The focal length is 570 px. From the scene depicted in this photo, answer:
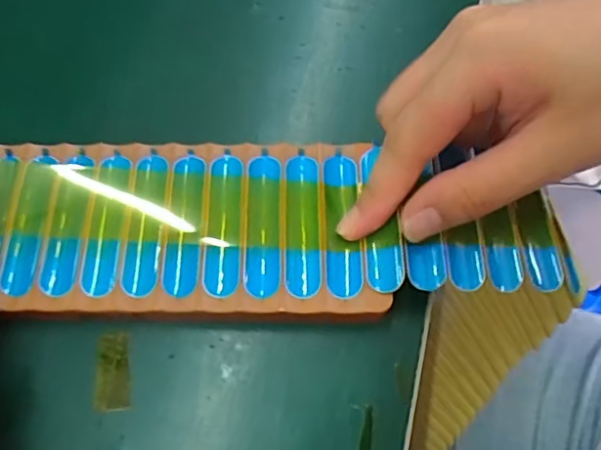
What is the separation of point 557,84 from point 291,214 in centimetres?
10.3

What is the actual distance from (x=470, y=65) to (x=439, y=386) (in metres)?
0.247

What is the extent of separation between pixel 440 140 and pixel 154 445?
0.149 metres

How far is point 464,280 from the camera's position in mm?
218

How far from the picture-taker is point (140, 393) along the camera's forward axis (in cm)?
21.2

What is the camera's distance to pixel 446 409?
0.381 metres

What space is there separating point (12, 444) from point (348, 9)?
0.821 ft

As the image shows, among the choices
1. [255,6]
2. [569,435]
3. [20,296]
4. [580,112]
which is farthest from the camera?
[569,435]

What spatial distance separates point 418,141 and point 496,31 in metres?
0.043

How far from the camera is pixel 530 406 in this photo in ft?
1.334

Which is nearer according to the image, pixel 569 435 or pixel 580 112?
pixel 580 112

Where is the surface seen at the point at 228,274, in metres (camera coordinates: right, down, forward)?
(-0.028, 0.019, 0.220)

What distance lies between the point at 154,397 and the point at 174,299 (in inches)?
1.47

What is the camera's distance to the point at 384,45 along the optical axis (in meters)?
0.291

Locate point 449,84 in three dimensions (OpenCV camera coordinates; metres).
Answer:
(0.050, -0.047, 0.195)

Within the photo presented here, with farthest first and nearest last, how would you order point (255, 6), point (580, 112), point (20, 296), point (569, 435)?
point (569, 435)
point (255, 6)
point (20, 296)
point (580, 112)

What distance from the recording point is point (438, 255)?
218 millimetres

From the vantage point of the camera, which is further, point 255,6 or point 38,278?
point 255,6

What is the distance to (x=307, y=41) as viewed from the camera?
0.951ft

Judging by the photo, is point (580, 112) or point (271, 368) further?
point (271, 368)

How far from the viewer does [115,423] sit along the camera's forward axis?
207mm

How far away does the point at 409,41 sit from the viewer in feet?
0.966

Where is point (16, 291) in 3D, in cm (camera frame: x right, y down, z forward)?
(-11.0, 2.6, 21.6)
